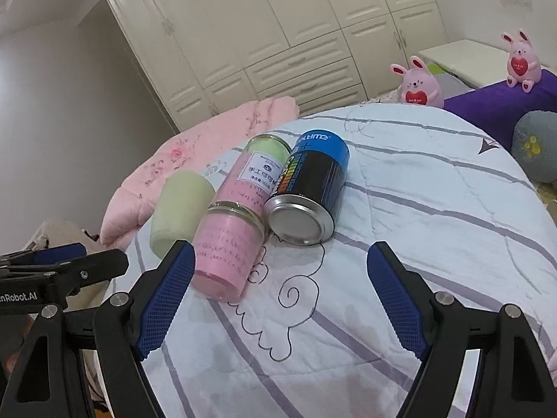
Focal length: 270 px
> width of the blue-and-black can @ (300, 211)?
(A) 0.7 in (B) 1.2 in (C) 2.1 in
C
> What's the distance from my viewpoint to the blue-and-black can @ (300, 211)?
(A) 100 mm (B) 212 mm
B
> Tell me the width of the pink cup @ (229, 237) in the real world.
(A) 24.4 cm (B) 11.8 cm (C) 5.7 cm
C
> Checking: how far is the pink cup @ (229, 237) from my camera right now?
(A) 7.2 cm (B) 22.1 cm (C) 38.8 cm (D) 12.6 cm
B
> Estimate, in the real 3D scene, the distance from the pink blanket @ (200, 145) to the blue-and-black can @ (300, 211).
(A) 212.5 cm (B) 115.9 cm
B
